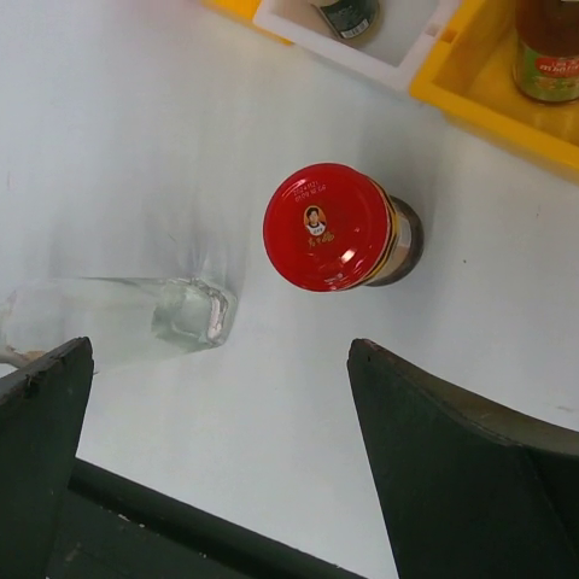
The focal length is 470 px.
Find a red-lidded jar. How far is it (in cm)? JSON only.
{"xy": [337, 234], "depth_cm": 23.5}
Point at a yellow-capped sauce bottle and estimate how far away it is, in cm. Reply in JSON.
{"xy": [560, 63], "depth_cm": 23.3}
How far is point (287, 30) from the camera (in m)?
0.307
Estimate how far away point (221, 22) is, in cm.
41.9
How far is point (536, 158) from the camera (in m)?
0.296
